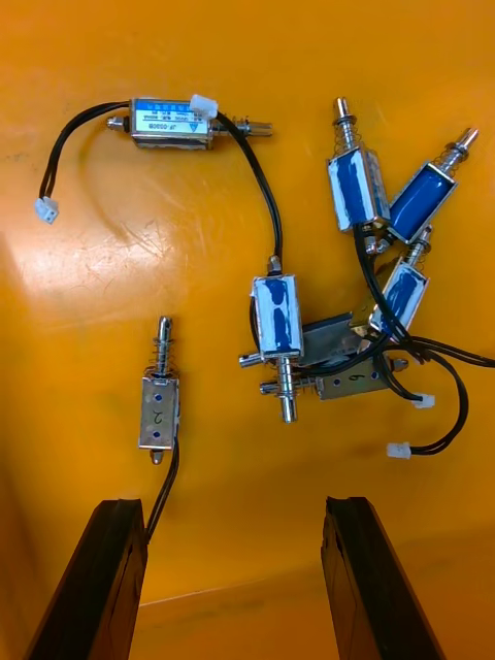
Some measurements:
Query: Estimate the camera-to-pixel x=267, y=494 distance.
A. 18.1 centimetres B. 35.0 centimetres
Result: A.
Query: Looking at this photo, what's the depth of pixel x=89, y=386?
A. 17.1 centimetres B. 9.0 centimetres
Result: A.
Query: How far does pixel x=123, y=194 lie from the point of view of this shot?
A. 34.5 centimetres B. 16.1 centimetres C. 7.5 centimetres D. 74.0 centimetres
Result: B.
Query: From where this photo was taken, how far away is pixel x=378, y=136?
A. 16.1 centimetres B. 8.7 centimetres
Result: A.
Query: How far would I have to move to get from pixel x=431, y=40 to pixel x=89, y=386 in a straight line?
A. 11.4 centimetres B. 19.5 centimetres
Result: B.
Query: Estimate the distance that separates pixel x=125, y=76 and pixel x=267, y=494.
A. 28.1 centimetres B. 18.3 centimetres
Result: B.
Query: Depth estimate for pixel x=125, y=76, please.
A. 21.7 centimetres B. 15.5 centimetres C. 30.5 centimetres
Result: B.
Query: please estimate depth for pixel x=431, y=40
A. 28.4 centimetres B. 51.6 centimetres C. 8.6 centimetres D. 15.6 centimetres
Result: D.
